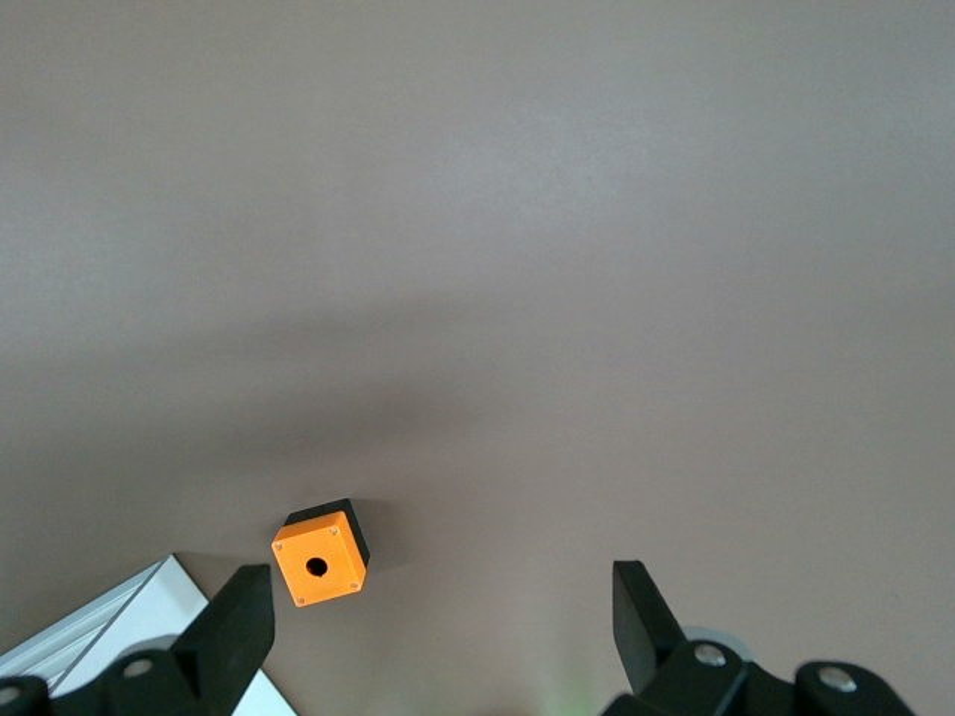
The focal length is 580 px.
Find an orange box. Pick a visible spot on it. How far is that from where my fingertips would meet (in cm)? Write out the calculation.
Where the fingertips would meet: at (443, 570), depth ~ 16.4 cm
Orange box: at (320, 548), depth ~ 58.3 cm
Ahead = object depth - fingertip depth = 58.3 - 16.4 = 41.9 cm
Right of the fingertips ~ -15.2 cm
Down from the fingertips ~ 13.1 cm
Total distance = sqrt(ahead**2 + right**2 + down**2) = sqrt(41.9**2 + (-15.2)**2 + 13.1**2) = 46.5 cm
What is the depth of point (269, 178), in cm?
56.3
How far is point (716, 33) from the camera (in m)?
0.543
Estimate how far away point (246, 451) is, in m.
0.622
